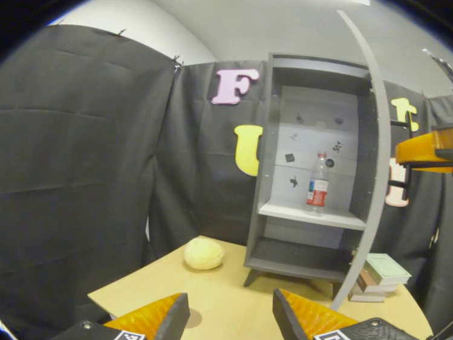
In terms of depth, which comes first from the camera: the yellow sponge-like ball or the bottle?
bottle
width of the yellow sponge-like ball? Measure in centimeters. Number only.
16.7
